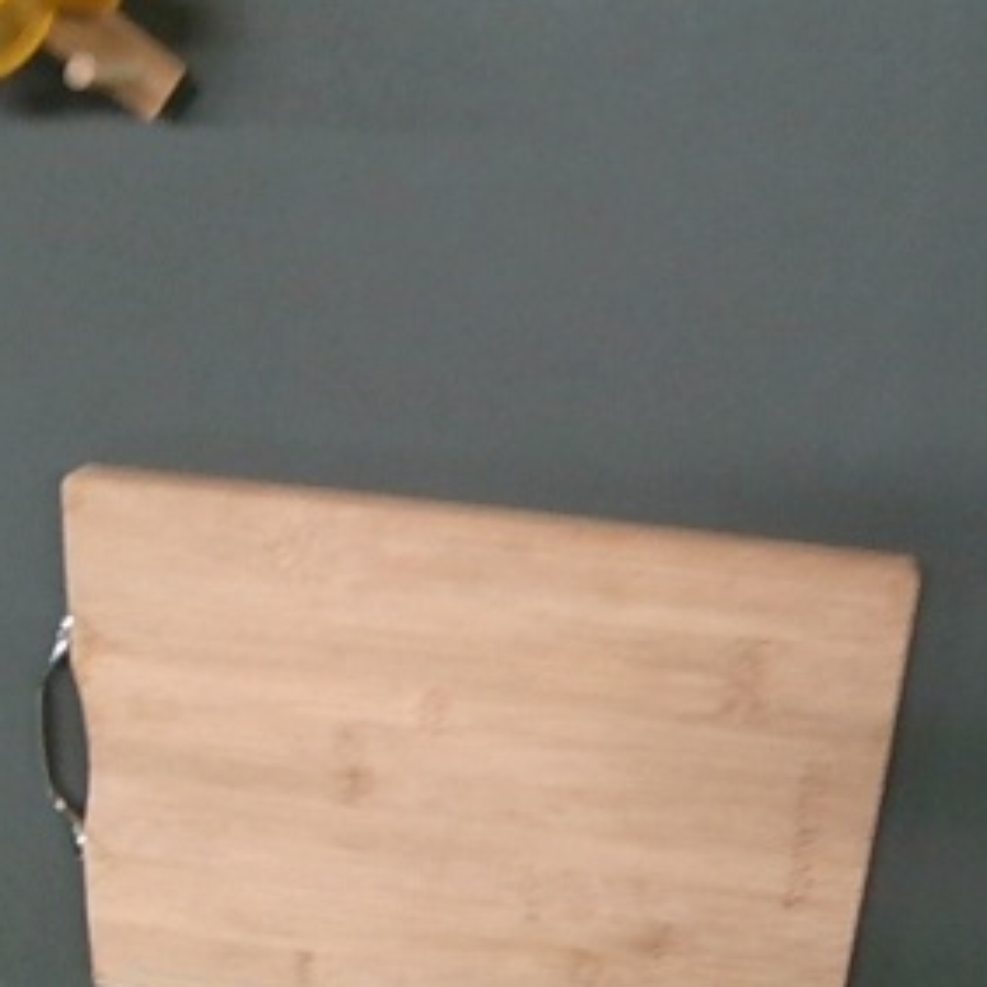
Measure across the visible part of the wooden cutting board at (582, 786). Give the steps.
Actual size ≈ 32.4 cm
Opposite edges: (89, 730), (875, 820)
Apparent size = √((875 - 89)² + (820 - 730)²) = 791 px
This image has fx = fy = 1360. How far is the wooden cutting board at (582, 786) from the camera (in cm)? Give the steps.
Depth = focal length × actual size / apparent size = 1360 × 32.4 / 791 = 55.7 cm
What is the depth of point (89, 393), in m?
0.523
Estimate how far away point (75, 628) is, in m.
0.546
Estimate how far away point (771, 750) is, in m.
0.537
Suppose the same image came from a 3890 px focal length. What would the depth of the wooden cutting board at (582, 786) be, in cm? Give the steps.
Depth = focal length × actual size / apparent size = 3890 × 32.4 / 791 = 159.3 cm
